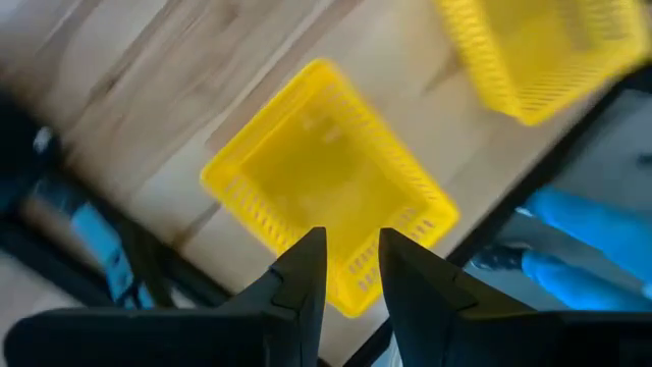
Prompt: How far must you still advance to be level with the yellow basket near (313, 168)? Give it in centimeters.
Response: 17.7

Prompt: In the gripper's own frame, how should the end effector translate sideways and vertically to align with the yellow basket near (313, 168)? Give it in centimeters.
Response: 2.4 to the left and 2.8 down

